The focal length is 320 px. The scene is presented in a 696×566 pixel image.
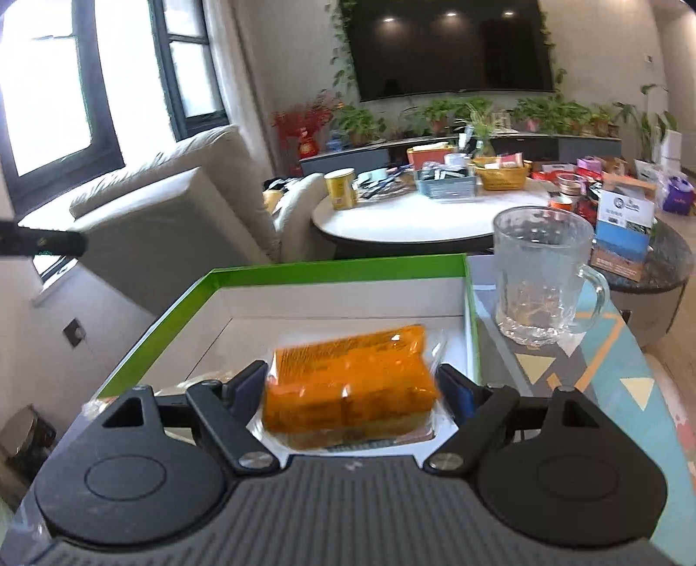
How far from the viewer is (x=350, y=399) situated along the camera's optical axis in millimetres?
110

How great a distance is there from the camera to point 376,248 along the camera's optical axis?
0.755 m

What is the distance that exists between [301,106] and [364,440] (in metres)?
2.685

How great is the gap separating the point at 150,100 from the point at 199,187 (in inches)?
60.17

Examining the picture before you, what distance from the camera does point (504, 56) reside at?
1.773 metres

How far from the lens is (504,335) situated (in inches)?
10.61

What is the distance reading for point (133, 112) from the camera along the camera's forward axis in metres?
1.274

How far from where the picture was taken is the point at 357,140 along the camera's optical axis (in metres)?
2.276

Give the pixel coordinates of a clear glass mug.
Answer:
(540,279)

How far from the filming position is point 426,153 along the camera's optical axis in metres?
1.142

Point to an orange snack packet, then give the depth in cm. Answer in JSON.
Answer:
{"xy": [353, 388], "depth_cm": 11.2}

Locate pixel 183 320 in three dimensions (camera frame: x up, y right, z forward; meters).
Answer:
(-0.033, -0.177, 0.306)

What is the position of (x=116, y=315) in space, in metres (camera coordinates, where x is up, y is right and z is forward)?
(-0.112, -1.006, 1.105)

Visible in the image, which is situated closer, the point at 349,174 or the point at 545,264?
the point at 545,264

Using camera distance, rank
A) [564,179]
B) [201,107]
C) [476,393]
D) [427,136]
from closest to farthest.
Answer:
[476,393] < [564,179] < [201,107] < [427,136]

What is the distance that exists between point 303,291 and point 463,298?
0.160 m

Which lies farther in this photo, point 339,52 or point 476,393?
point 339,52

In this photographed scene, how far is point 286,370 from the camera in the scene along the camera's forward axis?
124mm

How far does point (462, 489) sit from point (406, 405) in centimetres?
6.3
